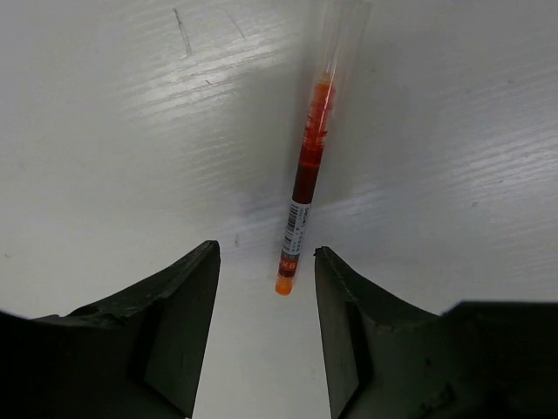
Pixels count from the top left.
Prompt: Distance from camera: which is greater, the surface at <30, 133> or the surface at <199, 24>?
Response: the surface at <30, 133>

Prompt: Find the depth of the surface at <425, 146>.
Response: 150 mm

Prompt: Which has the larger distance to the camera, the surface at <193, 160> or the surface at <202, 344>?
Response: the surface at <193, 160>

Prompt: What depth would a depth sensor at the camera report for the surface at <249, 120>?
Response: 151 mm

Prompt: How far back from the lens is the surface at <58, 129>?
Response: 161 mm

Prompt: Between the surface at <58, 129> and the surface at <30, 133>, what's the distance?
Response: 15 mm

